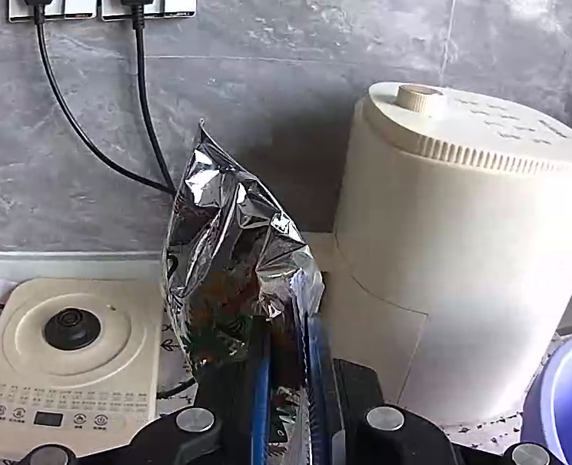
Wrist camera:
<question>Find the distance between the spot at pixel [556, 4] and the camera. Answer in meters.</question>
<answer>Around 0.446 meters.</answer>
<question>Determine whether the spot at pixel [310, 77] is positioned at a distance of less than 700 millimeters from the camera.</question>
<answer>yes</answer>
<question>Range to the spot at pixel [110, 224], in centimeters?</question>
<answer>Close to 48.0 centimeters.</answer>
